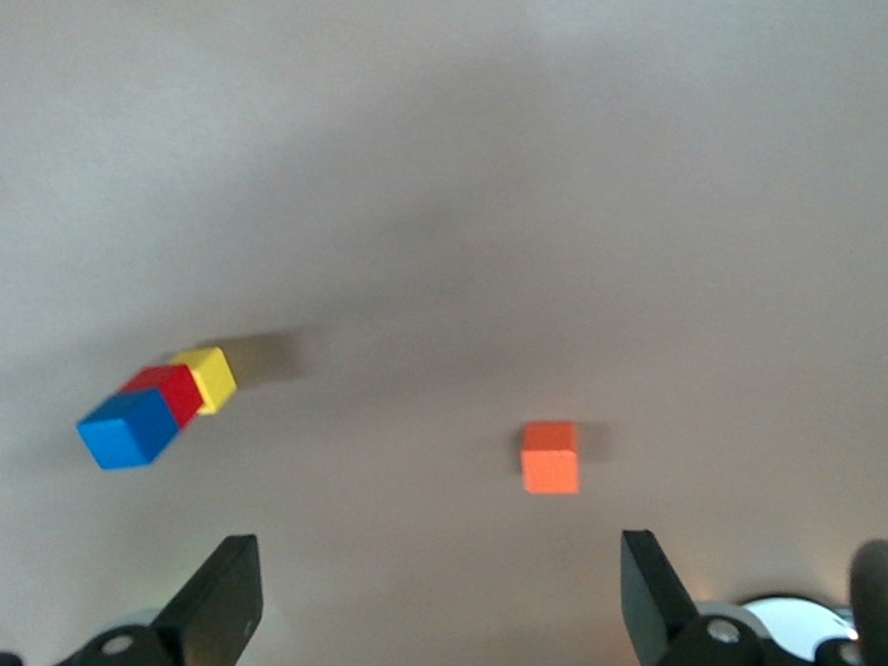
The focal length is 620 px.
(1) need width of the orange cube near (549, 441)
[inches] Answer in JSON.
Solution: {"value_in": 2.1}
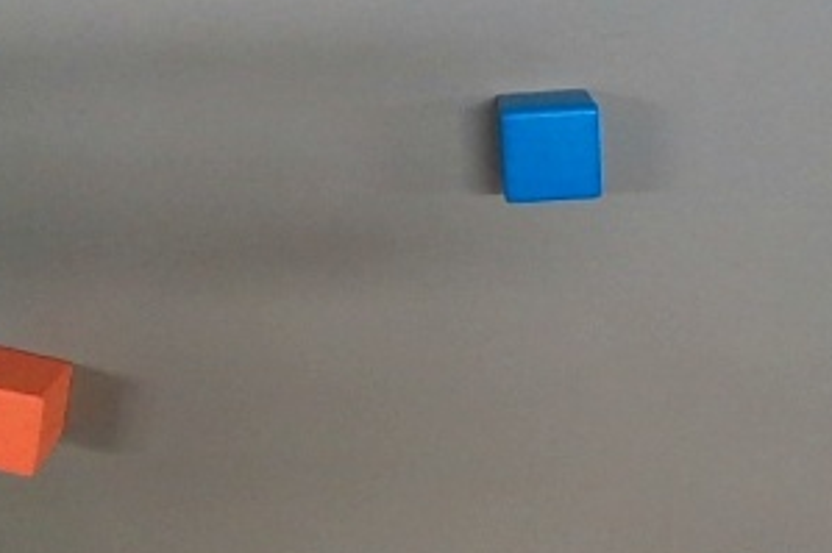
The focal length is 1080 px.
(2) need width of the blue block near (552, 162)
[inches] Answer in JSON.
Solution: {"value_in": 1.9}
